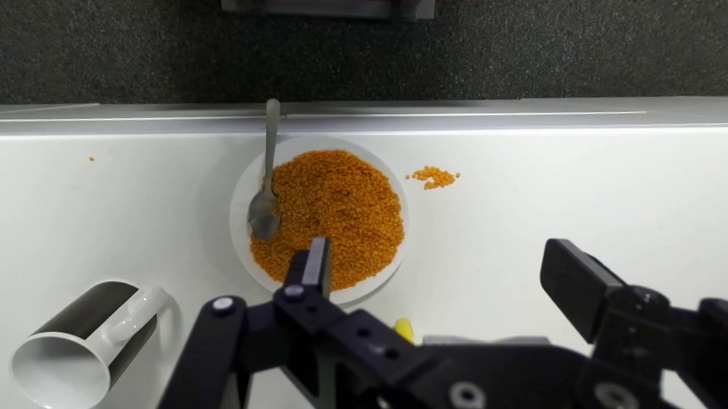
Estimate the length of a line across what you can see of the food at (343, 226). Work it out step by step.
Actual size ~ 12.9 cm
Endpoints: (279, 205), (398, 245)
Apparent size = sqrt((398 - 279)**2 + (245 - 205)**2) = 126 px
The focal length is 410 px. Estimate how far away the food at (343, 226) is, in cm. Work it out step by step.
Distance = focal length * actual size / apparent size = 410 * 12.9 / 126 = 42.0 cm
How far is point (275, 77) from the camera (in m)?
1.220
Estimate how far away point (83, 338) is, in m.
0.363
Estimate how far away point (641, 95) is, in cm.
129.3
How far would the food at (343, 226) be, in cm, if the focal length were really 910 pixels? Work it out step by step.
Distance = focal length * actual size / apparent size = 910 * 12.9 / 126 = 93.2 cm
